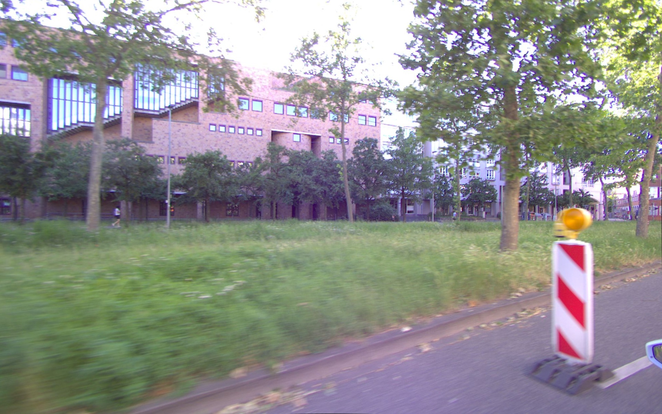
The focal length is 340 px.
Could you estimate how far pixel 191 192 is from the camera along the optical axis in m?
27.2

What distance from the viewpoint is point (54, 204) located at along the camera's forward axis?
133 feet

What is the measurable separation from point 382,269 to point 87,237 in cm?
1083

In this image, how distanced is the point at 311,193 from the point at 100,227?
2138 centimetres

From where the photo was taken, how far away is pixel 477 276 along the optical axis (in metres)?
5.56

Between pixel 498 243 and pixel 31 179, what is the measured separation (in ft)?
85.7

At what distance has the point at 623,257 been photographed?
8.95 m

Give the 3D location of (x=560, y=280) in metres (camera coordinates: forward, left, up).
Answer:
(3.25, -2.17, -0.65)

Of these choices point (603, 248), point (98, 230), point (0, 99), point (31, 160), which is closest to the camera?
point (603, 248)

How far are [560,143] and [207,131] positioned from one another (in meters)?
42.1

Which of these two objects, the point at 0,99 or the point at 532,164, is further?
the point at 0,99

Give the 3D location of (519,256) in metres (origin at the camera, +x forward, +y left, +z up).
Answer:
(6.97, -3.83, -0.92)

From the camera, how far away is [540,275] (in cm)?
631

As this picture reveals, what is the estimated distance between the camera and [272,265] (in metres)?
5.62

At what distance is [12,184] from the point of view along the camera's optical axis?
67.6ft

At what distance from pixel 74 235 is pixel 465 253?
11.7 metres

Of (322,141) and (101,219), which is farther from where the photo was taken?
(322,141)

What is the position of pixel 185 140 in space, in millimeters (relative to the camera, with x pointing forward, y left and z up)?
(42771, 18633, 8389)

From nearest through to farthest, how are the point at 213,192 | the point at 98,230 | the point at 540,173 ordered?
the point at 98,230
the point at 213,192
the point at 540,173

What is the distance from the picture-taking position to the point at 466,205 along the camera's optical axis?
5684 centimetres

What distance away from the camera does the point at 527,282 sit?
5.91 m

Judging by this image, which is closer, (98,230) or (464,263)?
(464,263)

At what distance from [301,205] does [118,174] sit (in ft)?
92.8
